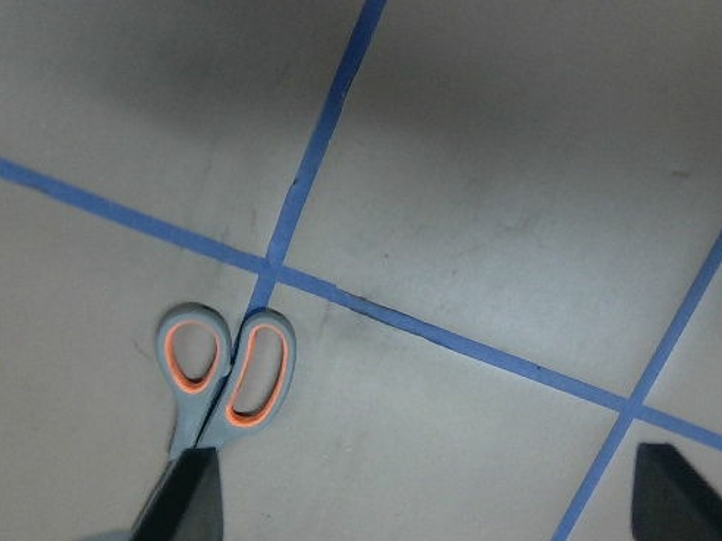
Q1. Give me the range from the camera to point (137,191).
A1. 38.8 cm

Q2. Q: distance between point (501,82) and point (137,191)?
A2. 21.0 cm

Q3. What's the distance to point (650,421) from the camera position?
A3. 43.0 cm

Q4. Is the gap between the camera and point (473,282) smaller than 20 cm? Reply YES or NO.
A4. NO

